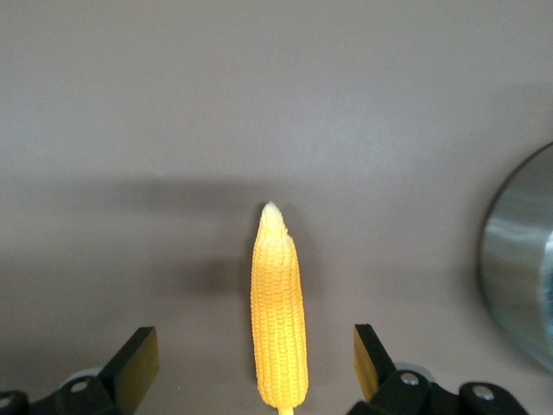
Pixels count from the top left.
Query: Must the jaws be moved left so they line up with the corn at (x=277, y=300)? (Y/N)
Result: N
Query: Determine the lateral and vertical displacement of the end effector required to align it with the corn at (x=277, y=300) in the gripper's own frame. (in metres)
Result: right: 0.011 m; down: 0.025 m
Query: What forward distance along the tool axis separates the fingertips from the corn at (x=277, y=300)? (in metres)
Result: 0.101 m
